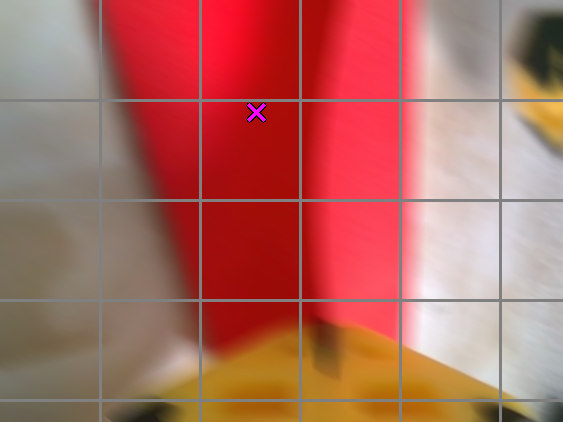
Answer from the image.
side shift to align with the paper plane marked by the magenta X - 14 mm left.
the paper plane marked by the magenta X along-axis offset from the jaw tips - 19 mm.
